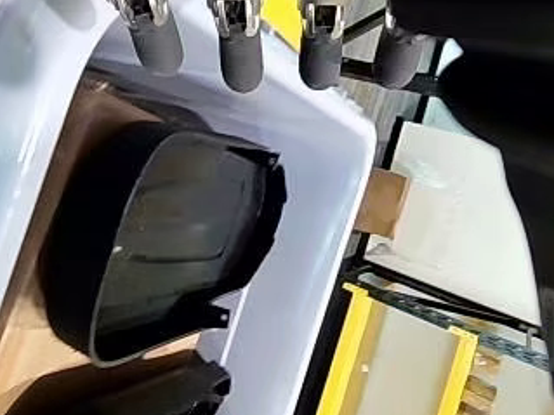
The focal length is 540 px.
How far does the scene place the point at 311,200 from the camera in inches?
20.59

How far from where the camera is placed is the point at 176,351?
1.396 ft

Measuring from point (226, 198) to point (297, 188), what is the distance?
13.2 centimetres

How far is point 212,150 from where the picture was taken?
0.363 metres

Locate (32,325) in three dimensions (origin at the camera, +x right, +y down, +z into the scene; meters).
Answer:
(-0.125, 0.060, 0.278)

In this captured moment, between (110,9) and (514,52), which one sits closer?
(514,52)

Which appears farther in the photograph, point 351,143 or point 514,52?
point 351,143

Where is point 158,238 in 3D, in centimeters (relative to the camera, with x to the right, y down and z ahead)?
(-7.4, 2.0, 33.8)

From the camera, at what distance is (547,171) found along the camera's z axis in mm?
62

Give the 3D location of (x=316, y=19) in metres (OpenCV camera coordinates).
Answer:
(0.011, -0.052, 0.147)

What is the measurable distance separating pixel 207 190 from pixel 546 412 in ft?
4.520

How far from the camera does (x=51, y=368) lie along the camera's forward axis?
0.299m

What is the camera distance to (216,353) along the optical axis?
0.515 metres

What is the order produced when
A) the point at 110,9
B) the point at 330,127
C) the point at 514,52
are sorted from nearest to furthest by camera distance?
the point at 514,52
the point at 110,9
the point at 330,127

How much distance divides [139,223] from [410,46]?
0.686 ft

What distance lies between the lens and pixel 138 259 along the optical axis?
1.052ft

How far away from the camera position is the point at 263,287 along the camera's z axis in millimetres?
531

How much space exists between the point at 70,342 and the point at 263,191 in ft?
0.758

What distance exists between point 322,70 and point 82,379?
0.798ft

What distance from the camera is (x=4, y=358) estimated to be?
272 mm

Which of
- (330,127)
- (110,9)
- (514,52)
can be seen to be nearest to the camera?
(514,52)
